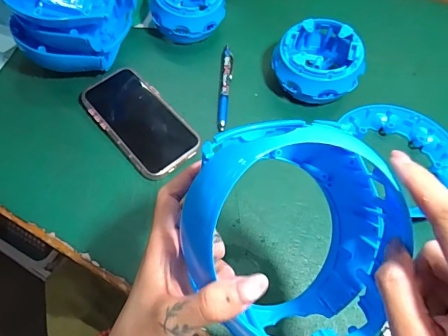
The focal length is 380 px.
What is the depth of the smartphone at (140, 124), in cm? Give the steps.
Edge pixels: (102, 78), (179, 165)
True size parallel to the image plane ≈ 14.4 cm
Size in pixels = √((179 − 102)² + (165 − 78)²) = 116 px
Distance = focal length × true size ÷ size in pixels = 380 × 14.4 ÷ 116 = 47.2 cm
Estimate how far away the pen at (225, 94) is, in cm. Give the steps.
Edge pixels: (228, 46), (221, 132)
True size parallel to the image plane ≈ 11.4 cm
Size in pixels = √((228 − 221)² + (132 − 46)²) = 86 px
Distance = focal length × true size ÷ size in pixels = 380 × 11.4 ÷ 86 = 50.4 cm
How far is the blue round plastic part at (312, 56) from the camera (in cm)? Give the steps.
Edge pixels: (271, 61), (365, 61)
True size parallel to the image plane ≈ 11.8 cm
Size in pixels = 365 − 271 = 94 px
Distance = focal length × true size ÷ size in pixels = 380 × 11.8 ÷ 94 = 47.7 cm
